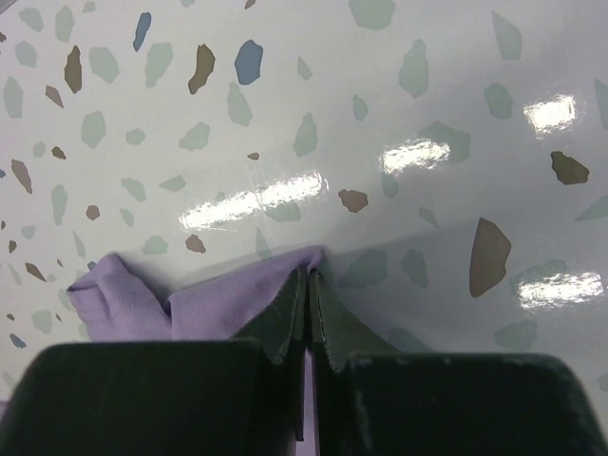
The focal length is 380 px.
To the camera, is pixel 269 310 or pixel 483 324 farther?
pixel 483 324

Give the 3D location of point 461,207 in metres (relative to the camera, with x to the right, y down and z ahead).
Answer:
(0.050, -0.009, 0.126)

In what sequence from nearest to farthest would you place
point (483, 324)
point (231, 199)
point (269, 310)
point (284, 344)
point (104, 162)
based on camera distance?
point (284, 344), point (269, 310), point (483, 324), point (231, 199), point (104, 162)

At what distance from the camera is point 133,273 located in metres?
0.19

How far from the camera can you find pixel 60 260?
21.2 centimetres

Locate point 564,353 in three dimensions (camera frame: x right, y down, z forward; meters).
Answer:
(0.085, 0.040, 0.124)

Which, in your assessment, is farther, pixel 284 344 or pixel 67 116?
pixel 67 116

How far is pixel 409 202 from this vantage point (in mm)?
132

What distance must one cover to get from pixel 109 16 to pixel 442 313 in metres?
0.18

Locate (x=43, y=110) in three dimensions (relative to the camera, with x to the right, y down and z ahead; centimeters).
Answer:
(-13.7, -6.3, 18.8)

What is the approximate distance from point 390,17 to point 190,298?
139 millimetres

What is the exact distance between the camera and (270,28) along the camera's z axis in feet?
0.44

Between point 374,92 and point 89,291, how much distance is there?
0.17 metres

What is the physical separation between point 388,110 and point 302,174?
0.129 feet

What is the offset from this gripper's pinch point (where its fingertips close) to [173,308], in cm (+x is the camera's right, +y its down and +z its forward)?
(-6.4, 1.7, 2.6)

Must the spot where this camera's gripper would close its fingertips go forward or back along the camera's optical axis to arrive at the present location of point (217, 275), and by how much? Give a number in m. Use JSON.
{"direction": "forward", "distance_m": 0.023}

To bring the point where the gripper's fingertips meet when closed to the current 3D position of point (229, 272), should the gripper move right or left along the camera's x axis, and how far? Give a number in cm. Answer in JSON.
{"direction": "left", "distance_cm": 3.6}

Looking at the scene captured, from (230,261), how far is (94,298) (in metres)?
0.08

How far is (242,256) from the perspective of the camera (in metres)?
0.16

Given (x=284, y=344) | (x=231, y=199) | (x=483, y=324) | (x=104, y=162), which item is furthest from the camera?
(x=104, y=162)

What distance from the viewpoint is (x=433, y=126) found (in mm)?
123

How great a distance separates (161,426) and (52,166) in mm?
214

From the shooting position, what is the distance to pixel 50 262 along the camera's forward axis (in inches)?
8.51

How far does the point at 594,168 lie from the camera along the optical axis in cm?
10.9

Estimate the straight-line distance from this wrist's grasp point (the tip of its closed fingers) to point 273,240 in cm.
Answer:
2.2

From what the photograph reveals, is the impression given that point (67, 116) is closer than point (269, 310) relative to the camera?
No

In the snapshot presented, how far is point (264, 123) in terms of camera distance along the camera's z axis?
0.14 meters
